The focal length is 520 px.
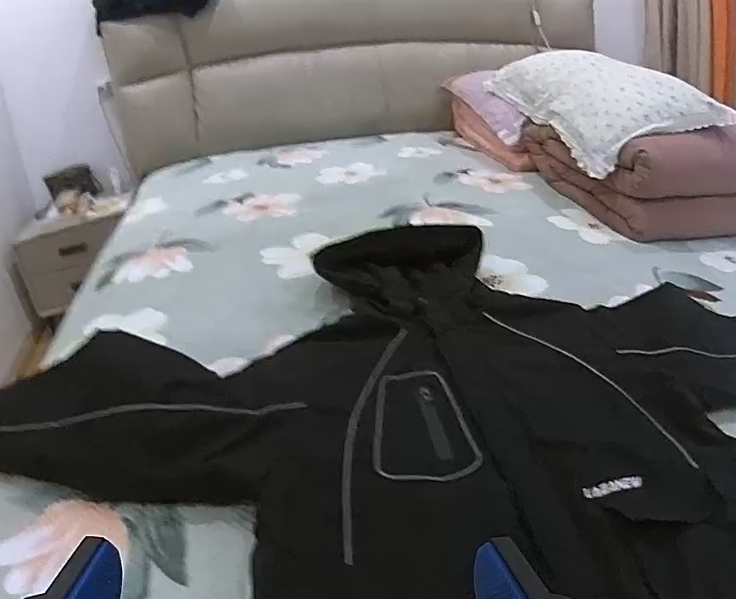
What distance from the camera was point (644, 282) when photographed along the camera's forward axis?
866 millimetres

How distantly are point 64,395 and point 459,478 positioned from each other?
17.50 inches

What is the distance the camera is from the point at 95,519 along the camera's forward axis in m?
0.45

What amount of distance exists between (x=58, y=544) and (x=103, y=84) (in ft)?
6.07

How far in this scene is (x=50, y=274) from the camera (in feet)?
5.57

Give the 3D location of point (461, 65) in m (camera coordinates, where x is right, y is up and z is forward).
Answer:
(0.367, 0.884, 1.824)

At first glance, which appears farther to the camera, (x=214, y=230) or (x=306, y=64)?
(x=306, y=64)

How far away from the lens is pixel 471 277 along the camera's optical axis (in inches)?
31.31

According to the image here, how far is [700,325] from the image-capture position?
26.80 inches

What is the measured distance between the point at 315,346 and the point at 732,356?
1.987 feet

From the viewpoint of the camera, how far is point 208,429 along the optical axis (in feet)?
1.65

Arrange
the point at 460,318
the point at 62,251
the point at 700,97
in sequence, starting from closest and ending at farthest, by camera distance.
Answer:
the point at 460,318
the point at 700,97
the point at 62,251

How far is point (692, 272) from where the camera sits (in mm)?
911

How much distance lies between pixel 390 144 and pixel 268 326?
117.1cm

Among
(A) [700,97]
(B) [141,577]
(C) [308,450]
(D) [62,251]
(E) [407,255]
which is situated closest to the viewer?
(B) [141,577]

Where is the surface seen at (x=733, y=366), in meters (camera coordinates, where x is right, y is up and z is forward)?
(0.520, -0.065, 0.611)

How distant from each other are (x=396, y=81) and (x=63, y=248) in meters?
1.34

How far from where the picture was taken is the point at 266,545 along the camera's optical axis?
40.4 centimetres

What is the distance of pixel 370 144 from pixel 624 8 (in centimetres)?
149.6

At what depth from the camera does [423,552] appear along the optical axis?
1.317 feet

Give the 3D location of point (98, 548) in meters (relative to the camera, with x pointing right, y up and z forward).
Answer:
(-0.057, -0.051, 0.092)

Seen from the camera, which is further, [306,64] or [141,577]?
[306,64]

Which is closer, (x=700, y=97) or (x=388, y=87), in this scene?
(x=700, y=97)
